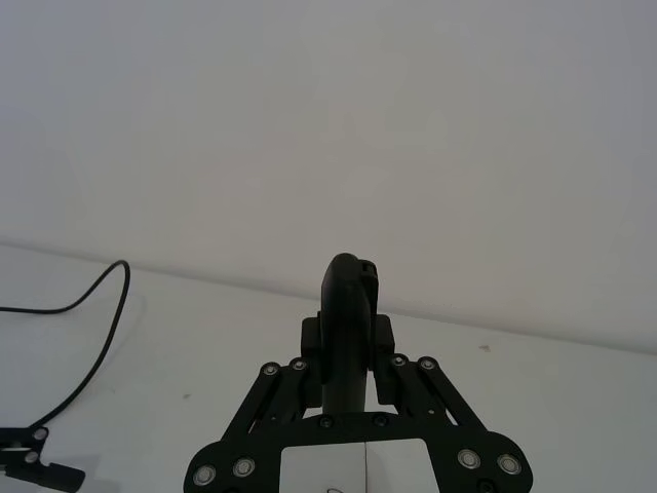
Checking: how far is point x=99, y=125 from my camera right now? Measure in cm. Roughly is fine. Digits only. 45
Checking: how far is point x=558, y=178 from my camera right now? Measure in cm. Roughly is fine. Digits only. 37
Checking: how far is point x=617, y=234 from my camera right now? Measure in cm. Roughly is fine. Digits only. 38
